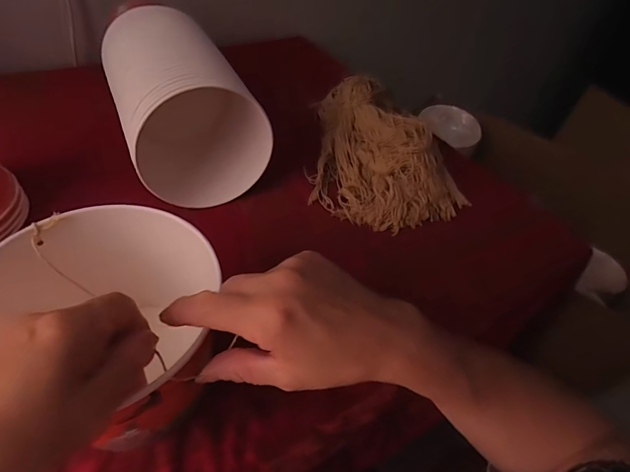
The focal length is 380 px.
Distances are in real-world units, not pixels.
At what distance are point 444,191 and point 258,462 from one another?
1.362 ft

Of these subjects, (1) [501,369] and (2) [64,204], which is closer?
(1) [501,369]

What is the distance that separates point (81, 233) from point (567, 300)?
59.0 cm

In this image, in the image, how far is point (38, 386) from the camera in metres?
0.16

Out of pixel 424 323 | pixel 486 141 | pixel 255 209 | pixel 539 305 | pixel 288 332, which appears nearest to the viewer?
pixel 288 332

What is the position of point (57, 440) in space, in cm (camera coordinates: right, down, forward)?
(-10.6, 8.4, 15.6)

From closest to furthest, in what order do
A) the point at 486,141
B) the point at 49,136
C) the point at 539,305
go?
1. the point at 539,305
2. the point at 49,136
3. the point at 486,141

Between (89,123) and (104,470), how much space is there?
0.68 m

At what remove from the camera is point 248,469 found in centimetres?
30.8

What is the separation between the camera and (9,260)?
0.862ft

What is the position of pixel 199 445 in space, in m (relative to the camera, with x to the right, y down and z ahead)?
(-0.094, 0.172, 0.310)

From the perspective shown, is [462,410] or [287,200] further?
[287,200]

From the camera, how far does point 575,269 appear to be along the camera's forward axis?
19.73 inches

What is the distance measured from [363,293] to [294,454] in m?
0.19

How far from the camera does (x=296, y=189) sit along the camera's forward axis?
0.54 metres

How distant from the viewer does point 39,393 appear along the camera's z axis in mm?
155

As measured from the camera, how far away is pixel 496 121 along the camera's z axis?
1.10 m

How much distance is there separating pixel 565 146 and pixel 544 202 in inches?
6.37

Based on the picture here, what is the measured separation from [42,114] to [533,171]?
1188 millimetres

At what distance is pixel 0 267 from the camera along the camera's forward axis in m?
0.26

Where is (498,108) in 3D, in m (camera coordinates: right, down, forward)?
(0.517, -0.360, 1.067)

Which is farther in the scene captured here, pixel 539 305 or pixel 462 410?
pixel 539 305

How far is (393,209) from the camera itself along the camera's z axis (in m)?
0.51
